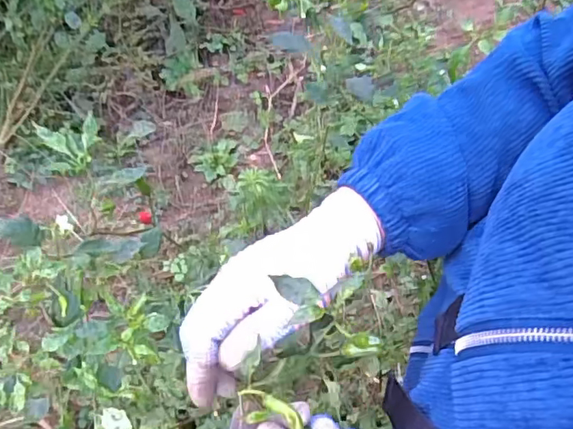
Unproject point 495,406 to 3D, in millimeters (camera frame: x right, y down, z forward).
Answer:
(88, 81, 212)

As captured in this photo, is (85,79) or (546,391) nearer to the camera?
(546,391)

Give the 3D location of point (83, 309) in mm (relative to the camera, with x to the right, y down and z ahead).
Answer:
(-165, 80, 452)

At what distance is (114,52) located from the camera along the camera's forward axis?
5.328ft

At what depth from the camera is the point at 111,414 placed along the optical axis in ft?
1.439

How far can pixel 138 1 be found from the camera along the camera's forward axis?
1.710 metres

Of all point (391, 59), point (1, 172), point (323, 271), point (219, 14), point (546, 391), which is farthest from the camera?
point (219, 14)

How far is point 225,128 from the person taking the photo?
1.664m

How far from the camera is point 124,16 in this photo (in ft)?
5.684

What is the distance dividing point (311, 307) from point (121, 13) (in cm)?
163.1

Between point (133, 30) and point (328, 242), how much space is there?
5.170 ft

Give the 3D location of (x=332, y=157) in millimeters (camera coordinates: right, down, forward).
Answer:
(138, -162, 1561)

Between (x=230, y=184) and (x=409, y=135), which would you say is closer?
(x=409, y=135)

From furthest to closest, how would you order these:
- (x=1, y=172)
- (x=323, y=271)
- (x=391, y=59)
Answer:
(x=1, y=172) → (x=391, y=59) → (x=323, y=271)

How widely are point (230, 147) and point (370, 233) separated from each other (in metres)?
1.306

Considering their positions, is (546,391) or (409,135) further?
(409,135)

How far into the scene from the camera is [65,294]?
44.7cm

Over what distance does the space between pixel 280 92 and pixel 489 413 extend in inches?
60.27

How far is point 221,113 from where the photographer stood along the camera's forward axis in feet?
5.516

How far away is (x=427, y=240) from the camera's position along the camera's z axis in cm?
36.1

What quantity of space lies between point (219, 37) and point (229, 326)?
1541mm

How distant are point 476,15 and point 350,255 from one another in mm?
1627

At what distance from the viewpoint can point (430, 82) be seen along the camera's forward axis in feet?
2.272
